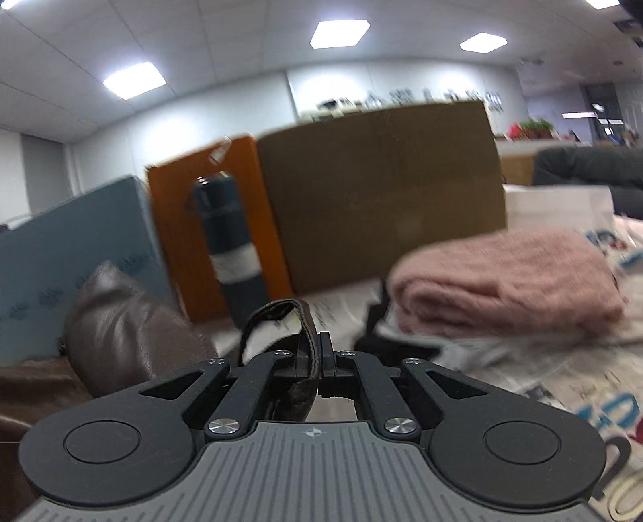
### Locate a brown cardboard box with one point.
(382, 201)

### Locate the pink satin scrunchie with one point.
There isn't a pink satin scrunchie in this view.

### Point to the folded pink sweater.
(502, 277)

